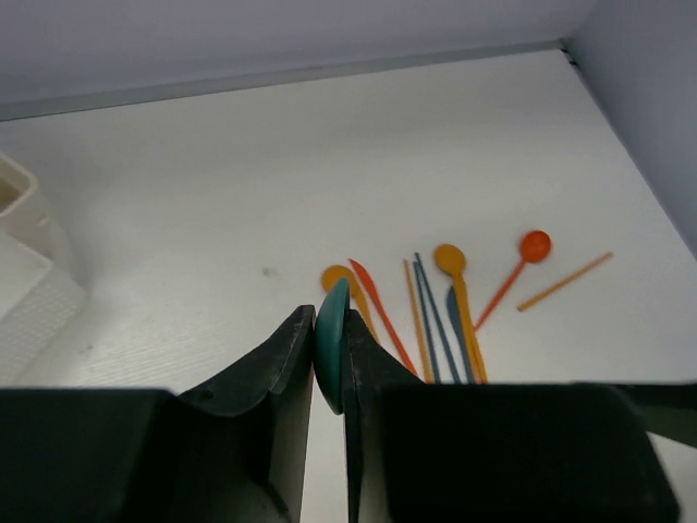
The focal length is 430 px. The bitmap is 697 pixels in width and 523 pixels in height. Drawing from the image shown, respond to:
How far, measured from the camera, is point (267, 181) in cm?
52.5

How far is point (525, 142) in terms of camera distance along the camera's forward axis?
645mm

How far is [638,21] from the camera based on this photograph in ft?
2.185

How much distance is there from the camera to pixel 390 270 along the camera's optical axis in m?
0.517

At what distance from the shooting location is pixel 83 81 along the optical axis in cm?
50.1

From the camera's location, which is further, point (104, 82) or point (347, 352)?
point (104, 82)

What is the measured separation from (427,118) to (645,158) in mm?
399

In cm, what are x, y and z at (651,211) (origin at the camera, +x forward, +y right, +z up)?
(65.1, 47.6, 8.7)

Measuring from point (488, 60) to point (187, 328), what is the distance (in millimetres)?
621

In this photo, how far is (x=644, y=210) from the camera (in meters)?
0.649

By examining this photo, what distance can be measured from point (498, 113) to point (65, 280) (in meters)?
0.613

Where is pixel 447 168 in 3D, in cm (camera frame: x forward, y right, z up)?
(59.3, 14.3, 13.9)

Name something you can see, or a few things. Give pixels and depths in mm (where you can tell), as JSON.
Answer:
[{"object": "red-orange round-bowled spoon", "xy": [535, 245], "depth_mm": 562}, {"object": "thin orange stick", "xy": [564, 280], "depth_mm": 569}, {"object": "white plastic bin block", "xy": [27, 282]}]

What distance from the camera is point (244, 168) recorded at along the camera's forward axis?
0.525 m

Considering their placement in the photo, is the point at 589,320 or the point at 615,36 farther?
the point at 615,36

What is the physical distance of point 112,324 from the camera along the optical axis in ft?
1.405

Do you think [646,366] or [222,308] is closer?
[222,308]

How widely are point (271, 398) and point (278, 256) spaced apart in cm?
42.8
